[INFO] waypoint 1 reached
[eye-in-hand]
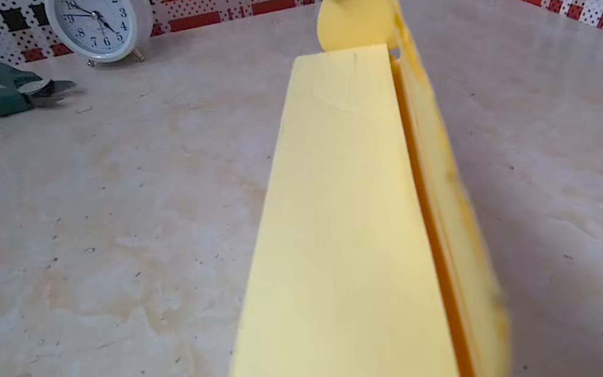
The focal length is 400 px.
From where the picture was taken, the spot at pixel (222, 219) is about 10.2 inches away.
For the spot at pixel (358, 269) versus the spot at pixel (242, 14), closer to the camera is the spot at pixel (358, 269).
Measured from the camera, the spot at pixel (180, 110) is 14.7 inches away.
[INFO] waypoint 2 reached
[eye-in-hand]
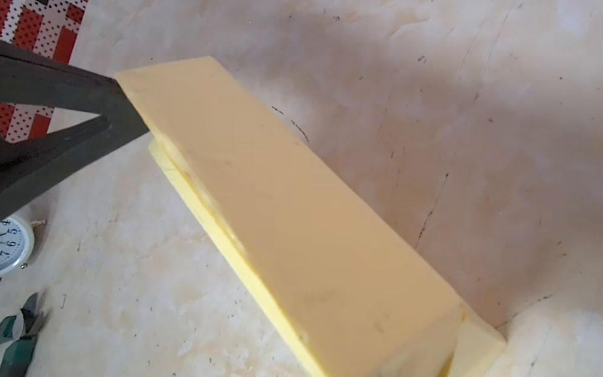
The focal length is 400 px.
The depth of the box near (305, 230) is 4.7 inches.
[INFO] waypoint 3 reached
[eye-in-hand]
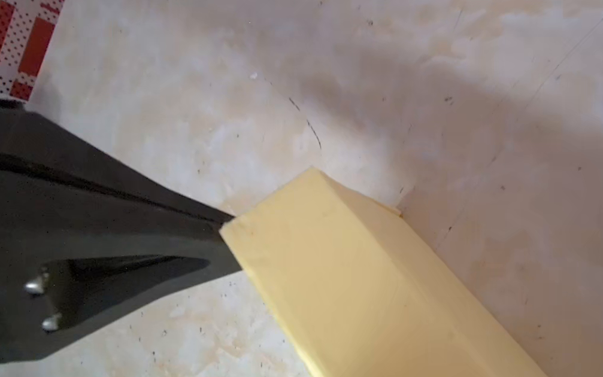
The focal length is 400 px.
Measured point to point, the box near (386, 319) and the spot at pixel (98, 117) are 15.8 inches apart.
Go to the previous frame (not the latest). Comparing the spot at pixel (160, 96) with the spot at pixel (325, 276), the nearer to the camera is the spot at pixel (325, 276).
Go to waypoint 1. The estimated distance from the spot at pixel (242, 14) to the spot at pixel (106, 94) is 10.7 inches.
